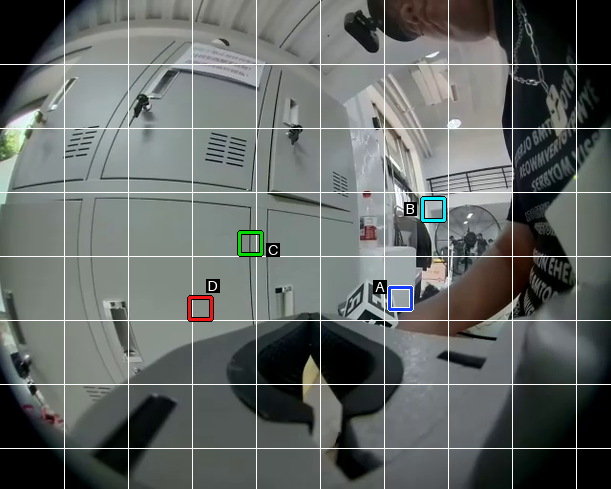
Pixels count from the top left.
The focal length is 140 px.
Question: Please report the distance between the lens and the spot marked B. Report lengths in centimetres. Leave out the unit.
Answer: 410.0

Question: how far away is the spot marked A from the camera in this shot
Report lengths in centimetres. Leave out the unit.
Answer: 54.7

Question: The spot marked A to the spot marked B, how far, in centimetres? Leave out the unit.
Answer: 564.2

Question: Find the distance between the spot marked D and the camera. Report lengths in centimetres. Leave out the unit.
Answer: 18.3

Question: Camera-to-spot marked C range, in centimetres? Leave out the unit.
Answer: 23.9

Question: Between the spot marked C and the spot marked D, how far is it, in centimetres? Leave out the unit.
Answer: 13.6

